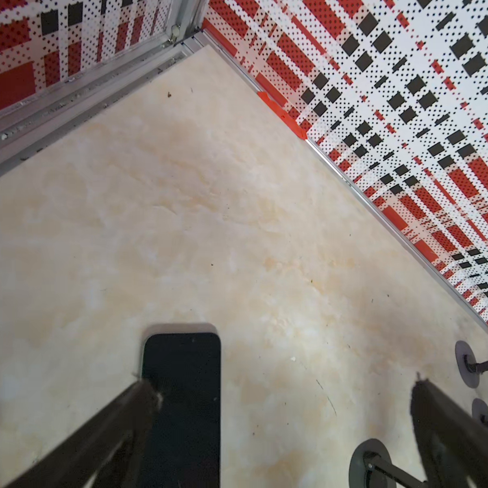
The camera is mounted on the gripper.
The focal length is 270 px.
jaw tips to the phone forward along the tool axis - 119 millimetres
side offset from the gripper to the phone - left: 89 millimetres
